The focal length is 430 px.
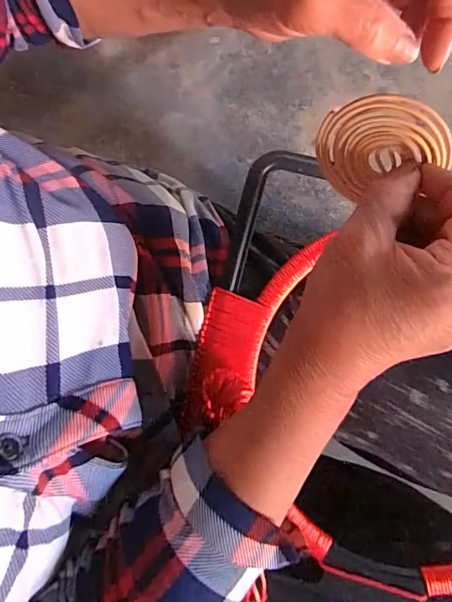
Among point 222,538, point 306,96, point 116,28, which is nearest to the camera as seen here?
point 222,538

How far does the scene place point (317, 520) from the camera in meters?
0.38

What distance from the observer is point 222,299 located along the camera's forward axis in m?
0.35

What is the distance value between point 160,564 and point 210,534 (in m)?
0.03

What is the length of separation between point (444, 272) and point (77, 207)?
0.20 meters

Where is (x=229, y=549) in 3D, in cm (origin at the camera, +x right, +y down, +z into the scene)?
(0.5, 11.5, 24.8)

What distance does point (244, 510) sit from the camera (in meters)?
0.25

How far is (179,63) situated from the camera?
0.77 m

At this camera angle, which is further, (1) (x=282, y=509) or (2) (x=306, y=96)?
(2) (x=306, y=96)

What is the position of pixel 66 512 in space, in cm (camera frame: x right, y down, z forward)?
(-8.4, 10.7, 27.8)

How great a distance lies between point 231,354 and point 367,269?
17.4cm

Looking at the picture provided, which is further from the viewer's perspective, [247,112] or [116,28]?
[247,112]

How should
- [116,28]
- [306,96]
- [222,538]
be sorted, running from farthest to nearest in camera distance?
[306,96]
[116,28]
[222,538]

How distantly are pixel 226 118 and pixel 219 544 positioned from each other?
27.50 inches

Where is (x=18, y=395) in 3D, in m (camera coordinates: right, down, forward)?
(-0.100, 0.040, 0.239)

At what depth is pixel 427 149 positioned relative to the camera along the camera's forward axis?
0.21m

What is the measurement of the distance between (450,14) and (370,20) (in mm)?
52

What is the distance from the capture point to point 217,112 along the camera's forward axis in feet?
2.51

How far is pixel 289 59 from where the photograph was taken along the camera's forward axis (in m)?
0.76

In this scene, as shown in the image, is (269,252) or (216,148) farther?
(216,148)

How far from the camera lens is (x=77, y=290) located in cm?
25.6

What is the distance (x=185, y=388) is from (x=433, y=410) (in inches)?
7.39

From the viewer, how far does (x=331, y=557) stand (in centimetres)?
36.8
